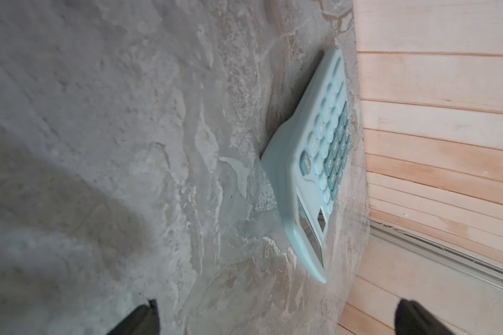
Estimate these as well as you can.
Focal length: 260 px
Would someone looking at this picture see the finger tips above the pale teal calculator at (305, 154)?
No.
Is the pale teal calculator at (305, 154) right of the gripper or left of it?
Right.
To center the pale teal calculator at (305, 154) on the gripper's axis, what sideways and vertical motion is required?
1.8 centimetres to the right and 2.0 centimetres up.
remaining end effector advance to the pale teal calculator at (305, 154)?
8.4 centimetres.
